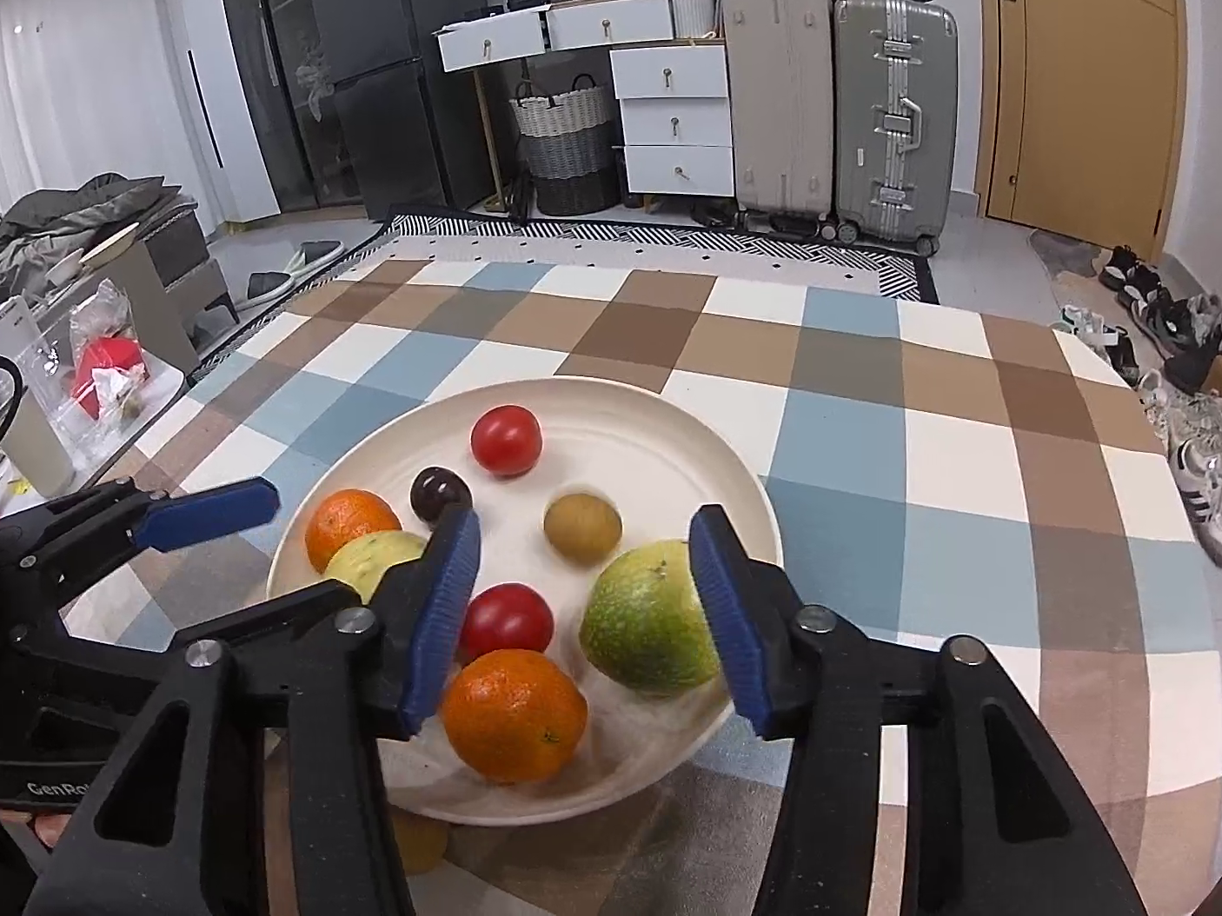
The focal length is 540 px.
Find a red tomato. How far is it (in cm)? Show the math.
Position in the image: (508, 439)
Endpoints: (470, 441), (541, 441)
Span in pixels = 541 − 470 = 71 px
Physical span ≈ 3.5 cm
Distance = focal length × physical span / span in pixels = 540 × 3.5 / 71 = 26.6 cm
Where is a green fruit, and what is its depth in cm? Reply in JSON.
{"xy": [643, 631], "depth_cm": 14.7}
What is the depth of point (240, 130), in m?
2.514
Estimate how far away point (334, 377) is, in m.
0.377
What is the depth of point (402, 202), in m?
2.221
